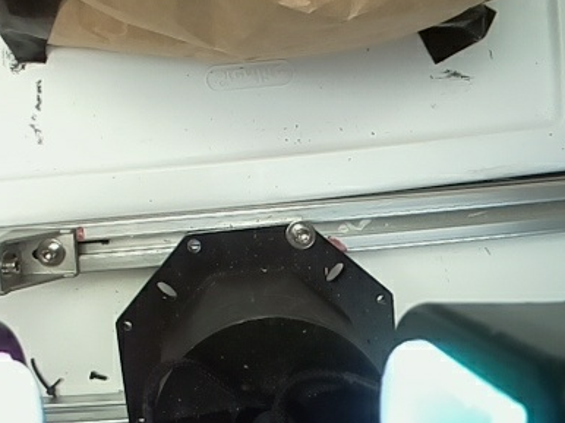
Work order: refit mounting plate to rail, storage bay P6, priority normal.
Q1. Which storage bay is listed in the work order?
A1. Bay P6

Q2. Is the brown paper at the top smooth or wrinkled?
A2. The brown paper is wrinkled.

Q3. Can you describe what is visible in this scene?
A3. A black eight-sided plate with a dark round part sits against a metal rail on a white surface. Brown paper held by black tape is at the top, and a metal bracket is at the left. Dark shapes with bright, glowing areas show at the lower edges.

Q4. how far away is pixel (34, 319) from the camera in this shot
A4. 0.268 metres

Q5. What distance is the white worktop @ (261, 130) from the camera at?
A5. 0.273 metres

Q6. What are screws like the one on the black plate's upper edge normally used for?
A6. Fastening parts together

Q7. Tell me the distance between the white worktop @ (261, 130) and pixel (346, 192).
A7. 0.058 metres

